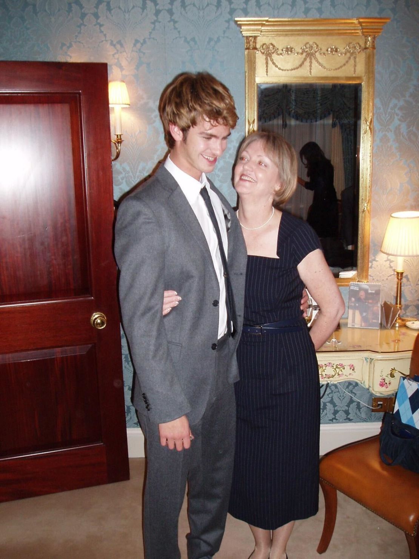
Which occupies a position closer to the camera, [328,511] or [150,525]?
[150,525]

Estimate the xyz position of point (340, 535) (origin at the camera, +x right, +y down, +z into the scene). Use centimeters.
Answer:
(61, 120, 220)

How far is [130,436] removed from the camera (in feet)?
9.22

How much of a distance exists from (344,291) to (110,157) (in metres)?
1.49

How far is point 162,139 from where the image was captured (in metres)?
2.49

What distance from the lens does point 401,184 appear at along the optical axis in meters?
2.60

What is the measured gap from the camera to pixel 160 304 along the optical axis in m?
1.36

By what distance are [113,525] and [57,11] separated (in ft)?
8.28

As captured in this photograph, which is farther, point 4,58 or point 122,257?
point 4,58

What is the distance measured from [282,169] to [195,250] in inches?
20.9

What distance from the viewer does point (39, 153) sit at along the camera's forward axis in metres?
2.20

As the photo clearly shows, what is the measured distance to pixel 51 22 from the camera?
2.32 m

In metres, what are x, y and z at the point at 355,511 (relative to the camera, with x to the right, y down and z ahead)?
(0.74, 1.17, 2.37)

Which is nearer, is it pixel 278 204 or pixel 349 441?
pixel 278 204

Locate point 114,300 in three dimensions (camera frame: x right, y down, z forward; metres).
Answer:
(-0.48, 0.10, 2.37)

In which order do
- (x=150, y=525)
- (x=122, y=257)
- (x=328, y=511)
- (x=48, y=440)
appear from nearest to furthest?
(x=122, y=257) → (x=150, y=525) → (x=328, y=511) → (x=48, y=440)

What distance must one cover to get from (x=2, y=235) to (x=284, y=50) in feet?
5.57

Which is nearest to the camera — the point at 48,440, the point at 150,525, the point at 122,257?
the point at 122,257

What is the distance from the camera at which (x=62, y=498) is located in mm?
2443

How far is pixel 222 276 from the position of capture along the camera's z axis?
5.24ft

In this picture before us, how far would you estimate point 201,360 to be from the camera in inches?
60.2

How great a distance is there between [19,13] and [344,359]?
233 centimetres

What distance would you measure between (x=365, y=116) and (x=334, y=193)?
432 mm
